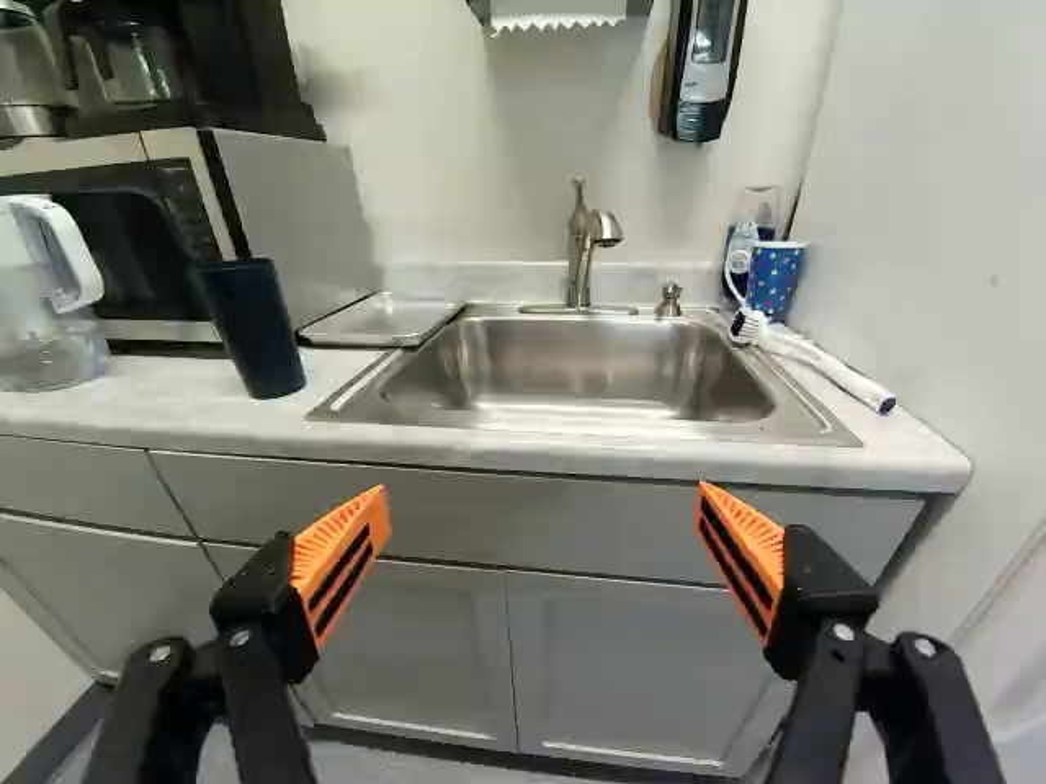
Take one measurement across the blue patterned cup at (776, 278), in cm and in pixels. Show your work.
Real size ≈ 8.0 cm
Edge pixels: (751, 273), (796, 282)
Apparent size = √((796 − 751)² + (282 − 273)²) = 46 px
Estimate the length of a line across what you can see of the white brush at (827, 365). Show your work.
Real size ≈ 25.8 cm
Edge pixels: (734, 320), (894, 399)
Apparent size = √((894 − 734)² + (399 − 320)²) = 178 px
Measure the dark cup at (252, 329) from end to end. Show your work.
Real size ≈ 16.9 cm
Edge pixels: (232, 262), (272, 397)
Apparent size = √((272 − 232)² + (397 − 262)²) = 141 px
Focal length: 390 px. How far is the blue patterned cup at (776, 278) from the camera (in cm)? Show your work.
Depth = focal length × real size / apparent size = 390 × 8.0 / 46 = 67.8 cm
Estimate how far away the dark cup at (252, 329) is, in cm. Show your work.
Depth = focal length × real size / apparent size = 390 × 16.9 / 141 = 46.7 cm
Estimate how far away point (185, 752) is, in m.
0.09
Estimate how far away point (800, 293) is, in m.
0.72
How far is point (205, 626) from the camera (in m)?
0.69
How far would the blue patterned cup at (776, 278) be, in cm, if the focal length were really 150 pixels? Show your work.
Depth = focal length × real size / apparent size = 150 × 8.0 / 46 = 26.1 cm
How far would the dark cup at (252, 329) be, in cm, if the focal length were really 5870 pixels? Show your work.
Depth = focal length × real size / apparent size = 5870 × 16.9 / 141 = 703.6 cm
